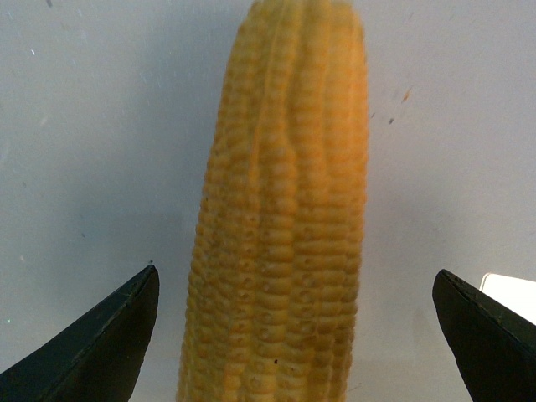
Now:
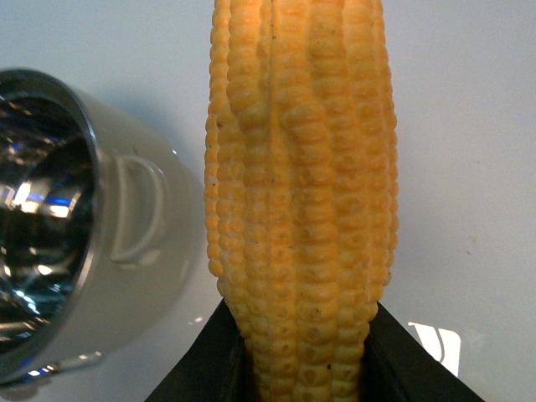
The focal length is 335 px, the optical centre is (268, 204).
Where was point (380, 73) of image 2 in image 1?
moved
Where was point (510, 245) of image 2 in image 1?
[464, 110]
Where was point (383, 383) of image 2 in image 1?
on the gripper
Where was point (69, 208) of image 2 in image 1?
out of view
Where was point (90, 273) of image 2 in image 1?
out of view
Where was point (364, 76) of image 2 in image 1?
moved
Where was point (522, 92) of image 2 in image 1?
out of view
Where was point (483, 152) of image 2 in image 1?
out of view
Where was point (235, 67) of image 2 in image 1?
moved
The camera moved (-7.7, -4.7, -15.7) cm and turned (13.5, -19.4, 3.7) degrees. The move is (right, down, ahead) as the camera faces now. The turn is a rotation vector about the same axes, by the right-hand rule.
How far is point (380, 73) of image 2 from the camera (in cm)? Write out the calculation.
Match in image 1: it moved, so can't triangulate
Depth by eye: about 7.0 cm
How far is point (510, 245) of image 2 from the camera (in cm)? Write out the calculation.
Match in image 1: (464, 110)
Lens distortion: small
With the camera's turn undone = (464, 110) rotated by (-13.5, 19.4, -3.7) degrees = (639, 156)
Disparity in x = 639 - 510 = 129 px
Pixels from centre = 639 - 268 = 371 px
Depth = (focal length * move right - pixels from centre * move ahead) / disparity = (335 * (-7.7) - 371 * (-15.7)) / 129 = (-2579.5 - (-5824.7)) / 129 = 3245.2 / 129 = 25.2 cm
